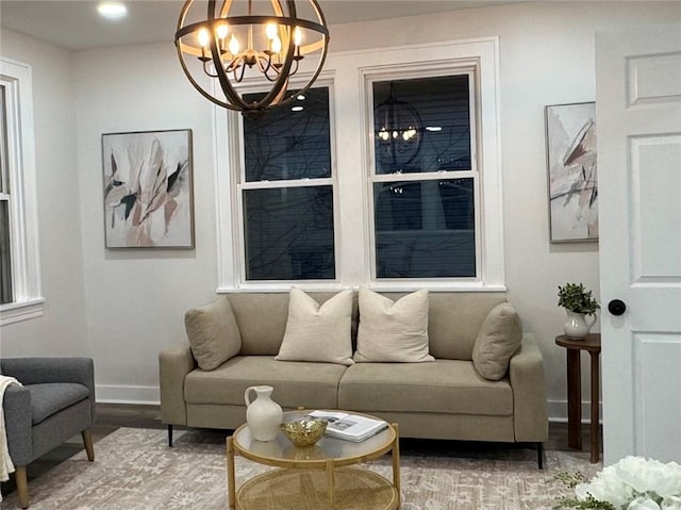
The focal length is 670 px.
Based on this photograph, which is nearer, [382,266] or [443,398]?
[443,398]

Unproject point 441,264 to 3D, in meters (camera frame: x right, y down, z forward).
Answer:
(0.69, 0.07, 4.58)

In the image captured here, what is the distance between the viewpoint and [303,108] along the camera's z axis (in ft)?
15.6

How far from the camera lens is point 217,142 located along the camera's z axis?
477cm

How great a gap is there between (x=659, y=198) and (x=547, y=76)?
1656mm

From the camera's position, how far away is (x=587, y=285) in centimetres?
425

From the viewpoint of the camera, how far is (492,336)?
362 centimetres

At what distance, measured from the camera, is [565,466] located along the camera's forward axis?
355 centimetres

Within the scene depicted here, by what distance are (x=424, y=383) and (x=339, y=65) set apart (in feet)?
7.31

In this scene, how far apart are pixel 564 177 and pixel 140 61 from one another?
122 inches

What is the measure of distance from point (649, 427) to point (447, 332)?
1.42 metres

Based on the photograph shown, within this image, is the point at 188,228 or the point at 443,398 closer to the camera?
the point at 443,398

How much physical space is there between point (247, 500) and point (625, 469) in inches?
86.4

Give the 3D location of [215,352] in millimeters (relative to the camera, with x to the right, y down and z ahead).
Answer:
(-755, 591, 4035)

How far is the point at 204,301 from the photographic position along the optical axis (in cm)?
488

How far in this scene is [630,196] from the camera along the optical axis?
9.49ft

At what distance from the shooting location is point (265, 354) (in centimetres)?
443

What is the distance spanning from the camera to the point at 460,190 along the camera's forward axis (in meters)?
4.53

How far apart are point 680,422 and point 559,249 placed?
1.59 metres

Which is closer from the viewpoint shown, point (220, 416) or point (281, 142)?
point (220, 416)

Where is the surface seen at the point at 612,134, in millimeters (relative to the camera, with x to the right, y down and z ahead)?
(1178, -521, 2895)
